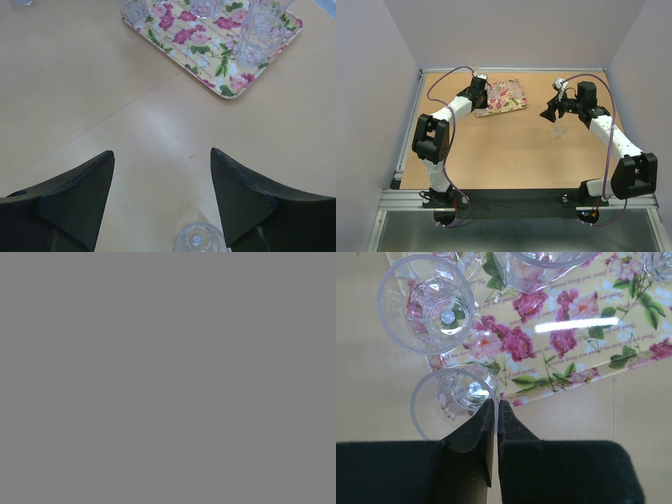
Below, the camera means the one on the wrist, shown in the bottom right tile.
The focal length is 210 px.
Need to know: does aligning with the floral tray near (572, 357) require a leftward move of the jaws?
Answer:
No.
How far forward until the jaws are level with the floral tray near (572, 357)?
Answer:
7.6 cm.
